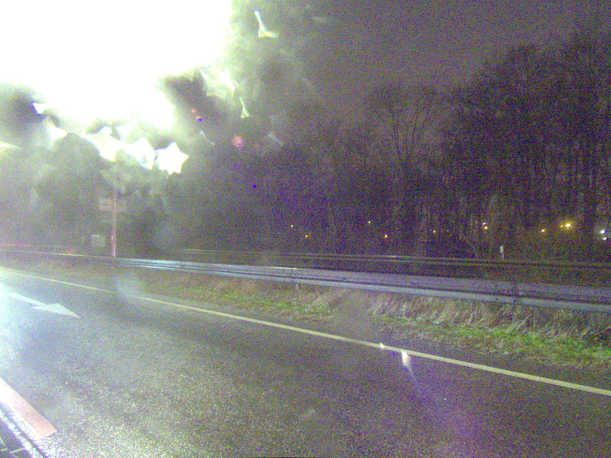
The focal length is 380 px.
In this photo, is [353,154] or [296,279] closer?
[296,279]

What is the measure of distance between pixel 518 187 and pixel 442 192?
13.2 m

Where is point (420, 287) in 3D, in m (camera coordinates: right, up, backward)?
(1.83, -0.90, -6.15)

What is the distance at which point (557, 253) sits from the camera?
53.8 feet

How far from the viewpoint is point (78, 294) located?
31.3ft

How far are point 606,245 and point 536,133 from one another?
26.7ft

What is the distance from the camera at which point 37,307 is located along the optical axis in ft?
25.5

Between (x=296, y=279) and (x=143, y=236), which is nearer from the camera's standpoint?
(x=296, y=279)

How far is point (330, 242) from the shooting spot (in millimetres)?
24215

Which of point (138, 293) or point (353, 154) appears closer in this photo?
point (138, 293)

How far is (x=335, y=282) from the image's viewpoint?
23.4 ft

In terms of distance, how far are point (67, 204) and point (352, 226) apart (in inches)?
1773

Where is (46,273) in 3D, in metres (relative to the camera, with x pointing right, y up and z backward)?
(-10.41, -1.75, -14.89)

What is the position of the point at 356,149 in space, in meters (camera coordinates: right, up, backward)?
(3.61, 5.45, -27.06)

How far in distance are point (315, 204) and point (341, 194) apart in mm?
4433

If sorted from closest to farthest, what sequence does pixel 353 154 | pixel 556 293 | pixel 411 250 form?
pixel 556 293 < pixel 411 250 < pixel 353 154

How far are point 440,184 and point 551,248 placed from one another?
81.2 feet

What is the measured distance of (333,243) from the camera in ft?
85.2

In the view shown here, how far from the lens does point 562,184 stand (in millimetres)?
26349

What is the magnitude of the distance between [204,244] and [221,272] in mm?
24847

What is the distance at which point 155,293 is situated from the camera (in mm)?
9254

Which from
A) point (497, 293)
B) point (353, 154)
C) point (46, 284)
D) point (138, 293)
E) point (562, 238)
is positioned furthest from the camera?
point (353, 154)

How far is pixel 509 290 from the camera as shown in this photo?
538cm
